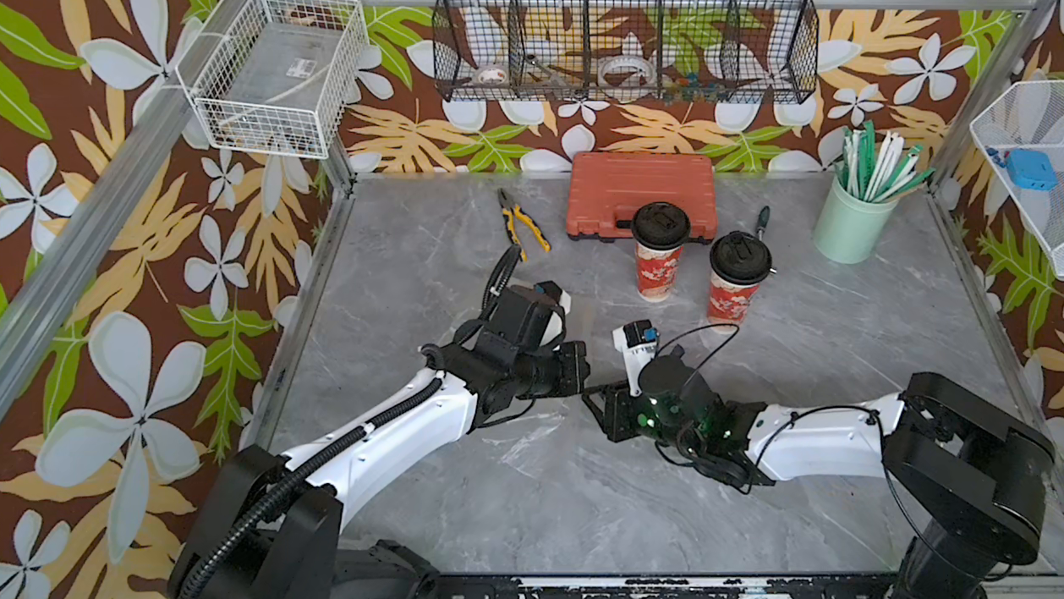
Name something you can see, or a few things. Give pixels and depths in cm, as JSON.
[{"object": "white wire basket", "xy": [272, 71], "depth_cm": 87.1}, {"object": "blue object in basket", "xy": [1027, 169], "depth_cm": 87.2}, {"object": "black wire basket", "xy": [517, 30], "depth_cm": 98.2}, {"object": "white green straws bundle", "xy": [874, 164], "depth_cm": 102.4}]
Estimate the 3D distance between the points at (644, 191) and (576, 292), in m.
0.230
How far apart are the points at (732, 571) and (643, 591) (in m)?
0.117
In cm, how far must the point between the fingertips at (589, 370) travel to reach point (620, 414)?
11.5
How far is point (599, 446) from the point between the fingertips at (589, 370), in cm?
11.9
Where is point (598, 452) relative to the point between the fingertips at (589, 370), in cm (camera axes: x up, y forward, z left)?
-12.2, 2.1, -1.3
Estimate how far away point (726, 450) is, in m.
0.656
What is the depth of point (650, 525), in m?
0.827
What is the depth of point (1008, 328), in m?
1.061
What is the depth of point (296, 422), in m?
0.918
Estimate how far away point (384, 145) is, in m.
1.221
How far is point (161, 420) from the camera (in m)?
0.756
